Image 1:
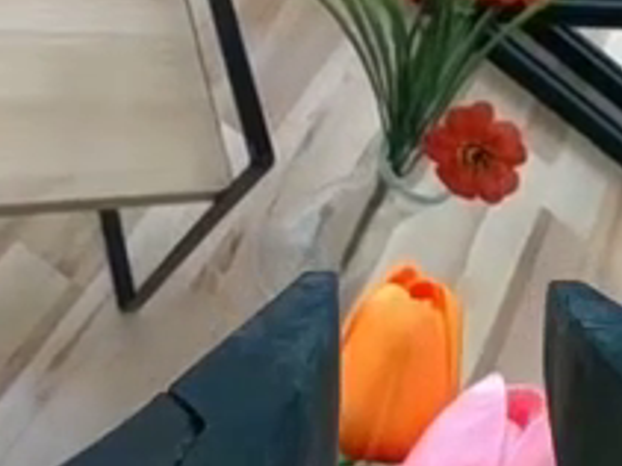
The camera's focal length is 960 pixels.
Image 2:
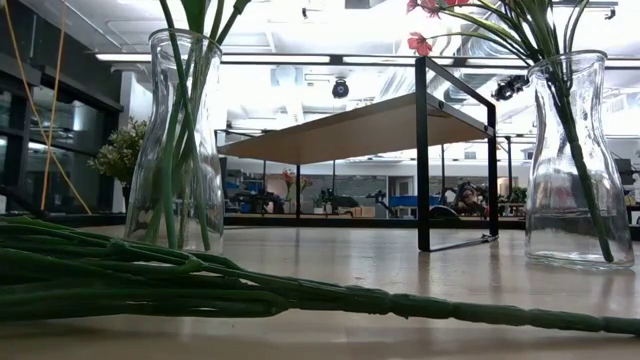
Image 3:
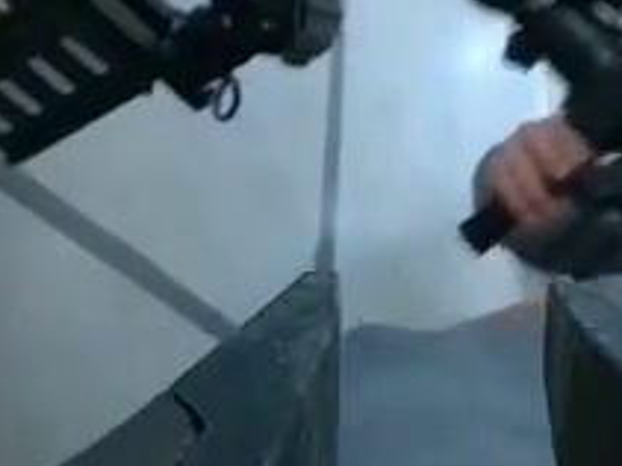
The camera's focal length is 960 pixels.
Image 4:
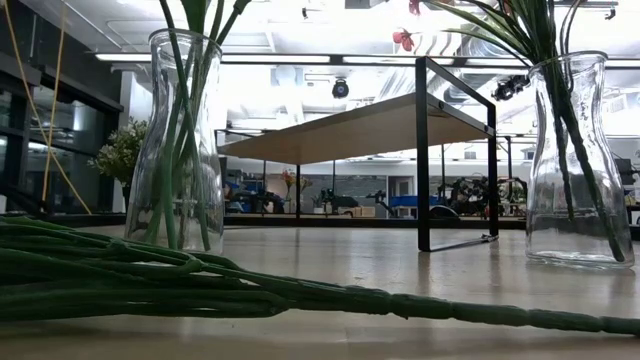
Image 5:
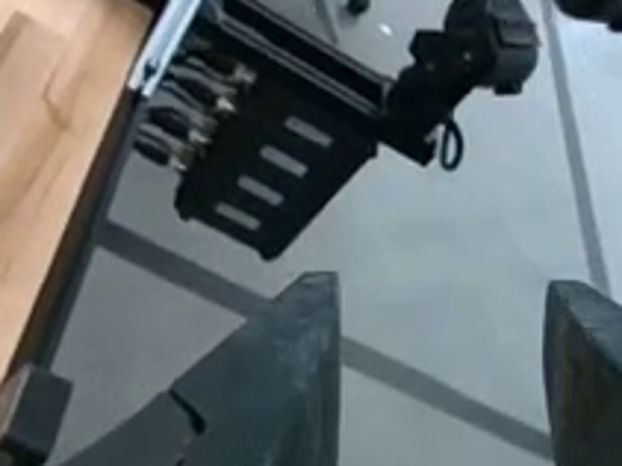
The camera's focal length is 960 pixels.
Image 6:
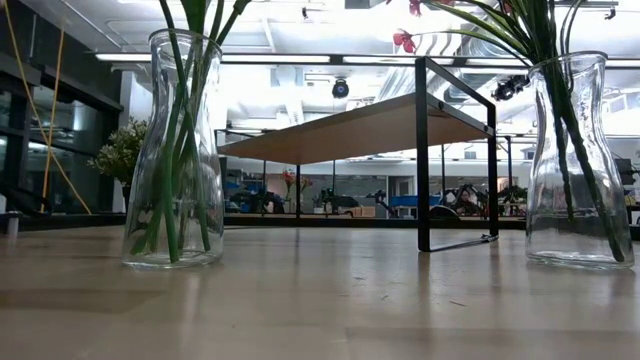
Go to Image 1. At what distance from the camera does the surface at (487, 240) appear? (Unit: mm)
655 millimetres
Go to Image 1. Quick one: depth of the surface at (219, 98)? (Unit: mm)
412 millimetres
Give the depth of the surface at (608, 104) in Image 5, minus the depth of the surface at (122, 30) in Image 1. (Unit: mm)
3023 millimetres
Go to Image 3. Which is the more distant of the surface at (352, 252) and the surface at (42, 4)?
The surface at (352, 252)
